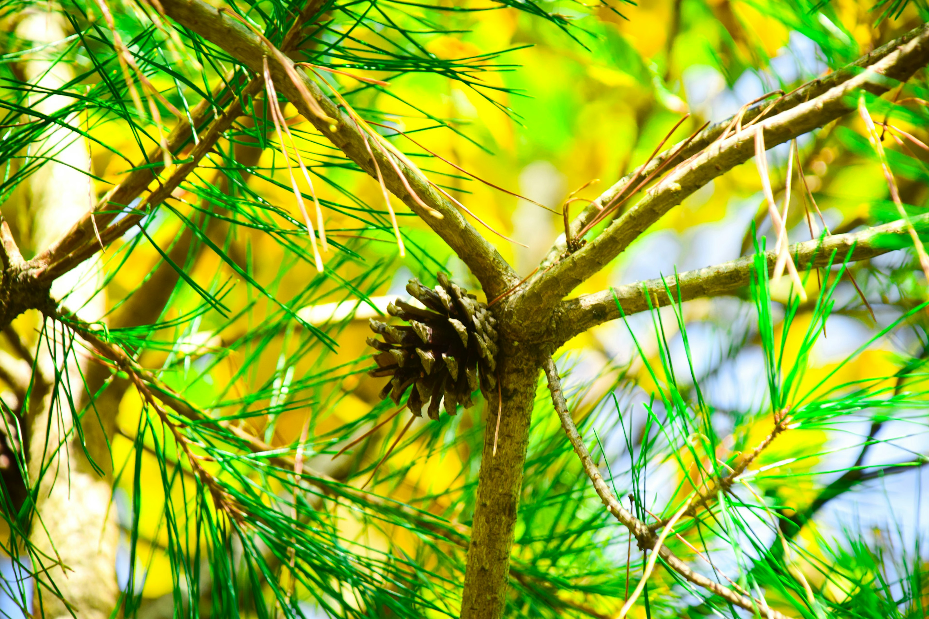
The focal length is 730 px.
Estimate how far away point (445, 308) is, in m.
0.26
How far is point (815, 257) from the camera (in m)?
0.23
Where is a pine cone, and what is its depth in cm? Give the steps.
Position in the image: (437, 347)
Endpoints: (407, 405), (466, 292)
Span in pixels = √((466 - 407)² + (405 - 292)²) = 127 px
Physical span ≈ 4.6 cm
Depth = focal length · physical span / span in pixels = 730 · 4.6 / 127 = 26.4 cm
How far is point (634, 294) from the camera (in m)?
0.25
